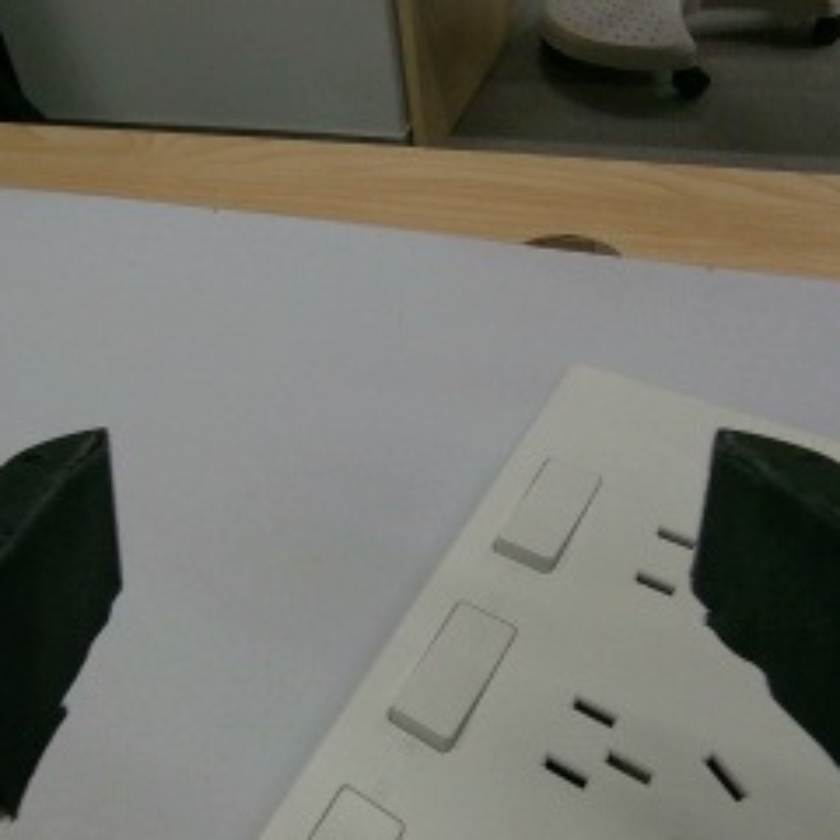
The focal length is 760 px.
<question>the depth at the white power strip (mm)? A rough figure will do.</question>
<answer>144 millimeters</answer>
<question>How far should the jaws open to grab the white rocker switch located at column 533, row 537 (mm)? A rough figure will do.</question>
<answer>12 millimeters</answer>
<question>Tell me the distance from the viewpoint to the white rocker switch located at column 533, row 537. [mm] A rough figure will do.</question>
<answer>168 millimeters</answer>
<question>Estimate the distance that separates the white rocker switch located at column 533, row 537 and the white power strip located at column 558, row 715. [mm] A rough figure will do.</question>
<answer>39 millimeters</answer>
